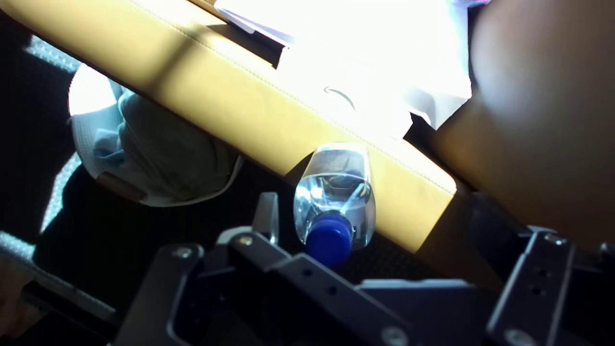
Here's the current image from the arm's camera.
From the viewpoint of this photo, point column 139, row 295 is 3.6 inches away.
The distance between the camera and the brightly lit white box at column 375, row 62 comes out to 16.5 inches.
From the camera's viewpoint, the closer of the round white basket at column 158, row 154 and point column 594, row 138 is point column 594, row 138.
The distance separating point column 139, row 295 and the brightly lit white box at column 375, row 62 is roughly 15.2 inches.
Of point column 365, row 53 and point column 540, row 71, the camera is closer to point column 540, row 71.
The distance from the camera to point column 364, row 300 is 3.2 inches.
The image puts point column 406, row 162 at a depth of 15.3 inches.
